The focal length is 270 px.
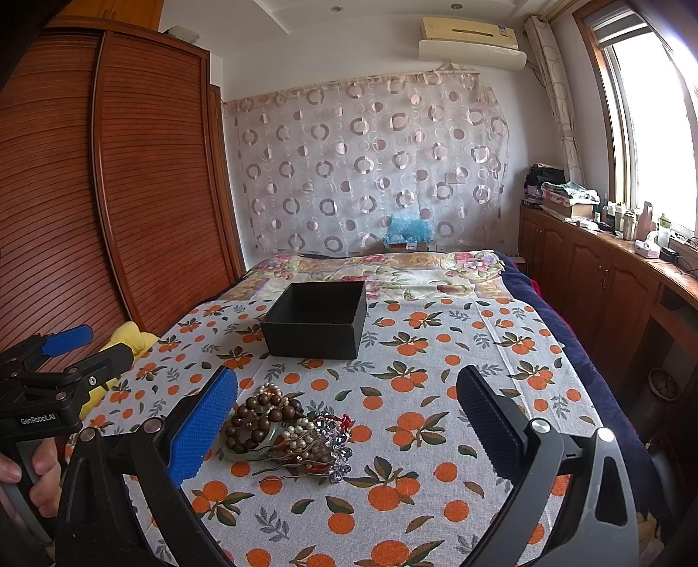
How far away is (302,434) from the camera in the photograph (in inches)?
8.65

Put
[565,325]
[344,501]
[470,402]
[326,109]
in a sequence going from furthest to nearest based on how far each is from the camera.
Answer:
[326,109] > [565,325] > [344,501] > [470,402]

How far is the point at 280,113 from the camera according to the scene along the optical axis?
1.84 metres

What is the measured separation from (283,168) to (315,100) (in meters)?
0.65

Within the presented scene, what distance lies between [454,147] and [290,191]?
1.40 meters

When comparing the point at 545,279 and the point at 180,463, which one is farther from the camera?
the point at 545,279

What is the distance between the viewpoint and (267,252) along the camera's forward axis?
95.41 inches

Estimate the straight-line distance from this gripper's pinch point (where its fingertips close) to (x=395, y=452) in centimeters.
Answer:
14.9

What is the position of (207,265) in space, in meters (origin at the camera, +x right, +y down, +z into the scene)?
(-0.721, -0.146, 1.244)

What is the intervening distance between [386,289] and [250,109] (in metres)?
2.02

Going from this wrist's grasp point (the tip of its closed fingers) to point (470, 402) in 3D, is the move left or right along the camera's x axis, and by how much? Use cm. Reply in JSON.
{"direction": "right", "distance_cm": 4.7}

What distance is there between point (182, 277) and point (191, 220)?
11.26 inches

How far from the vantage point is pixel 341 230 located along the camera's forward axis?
2230 mm

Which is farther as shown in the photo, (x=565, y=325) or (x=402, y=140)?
(x=402, y=140)

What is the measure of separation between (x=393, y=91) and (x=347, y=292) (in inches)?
79.52

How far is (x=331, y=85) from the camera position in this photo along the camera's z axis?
1.68 metres

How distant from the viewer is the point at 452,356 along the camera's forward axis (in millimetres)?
329

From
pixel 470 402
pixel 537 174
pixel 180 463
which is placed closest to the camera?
pixel 180 463

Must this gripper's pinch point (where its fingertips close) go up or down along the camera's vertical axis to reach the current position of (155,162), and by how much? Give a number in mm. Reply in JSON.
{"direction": "up", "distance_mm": 591}

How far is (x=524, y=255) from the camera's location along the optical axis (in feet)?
6.16

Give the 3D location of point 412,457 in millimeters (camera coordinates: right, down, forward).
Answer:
(60, 151, 210)

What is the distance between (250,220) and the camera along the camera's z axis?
2.30 meters

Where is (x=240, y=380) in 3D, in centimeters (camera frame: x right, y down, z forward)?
(-14.4, 11.6, 32.9)

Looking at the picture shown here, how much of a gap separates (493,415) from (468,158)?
2.21 m

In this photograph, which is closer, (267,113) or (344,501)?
(344,501)

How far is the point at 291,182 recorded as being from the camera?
2102 mm

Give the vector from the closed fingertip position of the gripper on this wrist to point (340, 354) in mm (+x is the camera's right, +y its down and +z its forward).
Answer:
(-10, 42, 218)
